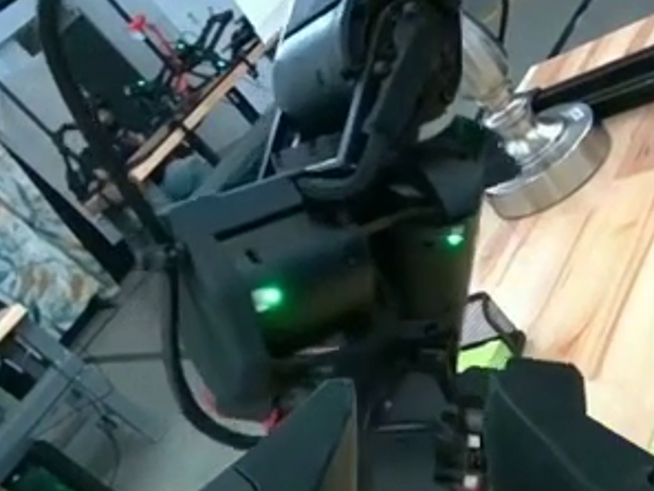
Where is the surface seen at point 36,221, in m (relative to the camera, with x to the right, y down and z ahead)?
(-1.952, -0.156, 4.905)

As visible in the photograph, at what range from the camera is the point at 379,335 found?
0.28 meters

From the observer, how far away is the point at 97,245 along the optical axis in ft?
16.89

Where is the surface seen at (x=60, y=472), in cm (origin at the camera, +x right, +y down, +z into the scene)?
(-94.5, 80.9, 252.9)

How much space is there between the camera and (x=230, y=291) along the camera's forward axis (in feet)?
0.81

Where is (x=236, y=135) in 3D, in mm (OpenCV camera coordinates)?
(-492, -602, 4003)

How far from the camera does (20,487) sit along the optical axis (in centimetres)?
246.6

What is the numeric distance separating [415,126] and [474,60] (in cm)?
38.0

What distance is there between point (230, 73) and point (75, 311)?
7.224 ft

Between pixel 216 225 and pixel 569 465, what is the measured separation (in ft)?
0.65

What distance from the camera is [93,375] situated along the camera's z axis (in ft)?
9.78

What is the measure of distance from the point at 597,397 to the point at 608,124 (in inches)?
13.41

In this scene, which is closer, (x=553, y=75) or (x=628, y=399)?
(x=628, y=399)

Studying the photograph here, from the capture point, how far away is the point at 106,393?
297.4 cm

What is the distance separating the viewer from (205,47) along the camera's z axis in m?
3.95

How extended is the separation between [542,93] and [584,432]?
2.421 ft

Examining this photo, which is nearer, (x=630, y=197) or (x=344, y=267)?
(x=344, y=267)

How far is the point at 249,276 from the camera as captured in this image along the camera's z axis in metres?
0.25

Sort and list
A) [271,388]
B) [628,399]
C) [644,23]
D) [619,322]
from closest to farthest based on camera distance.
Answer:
[271,388] → [628,399] → [619,322] → [644,23]

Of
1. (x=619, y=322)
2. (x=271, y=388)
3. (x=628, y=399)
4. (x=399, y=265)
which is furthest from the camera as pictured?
(x=619, y=322)

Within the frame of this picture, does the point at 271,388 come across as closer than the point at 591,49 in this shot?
Yes

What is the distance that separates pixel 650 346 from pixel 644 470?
399 mm

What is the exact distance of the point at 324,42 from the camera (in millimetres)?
276
